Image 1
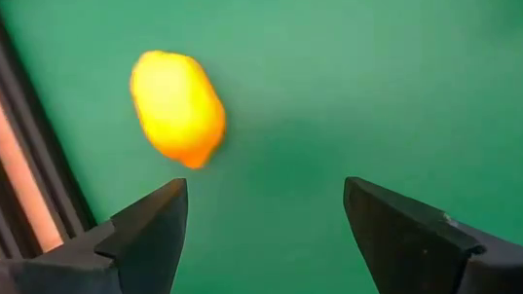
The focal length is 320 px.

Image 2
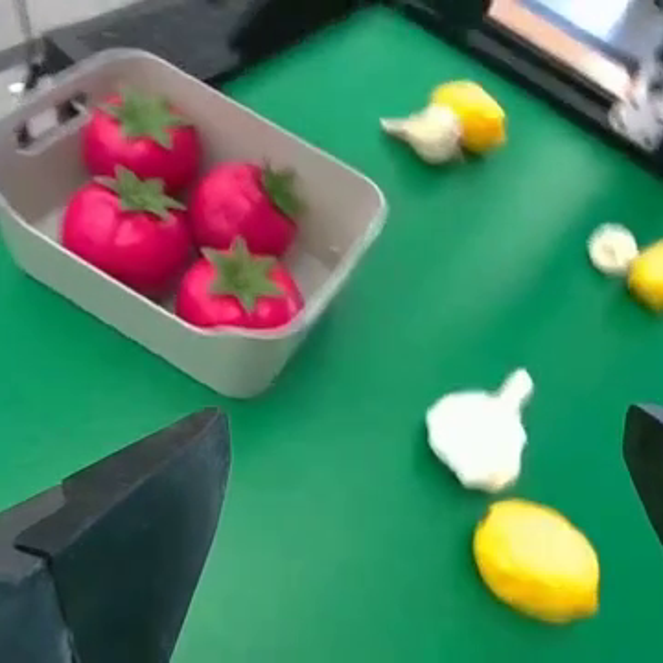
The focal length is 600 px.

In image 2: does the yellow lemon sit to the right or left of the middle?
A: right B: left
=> A
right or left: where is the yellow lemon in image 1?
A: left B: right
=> A
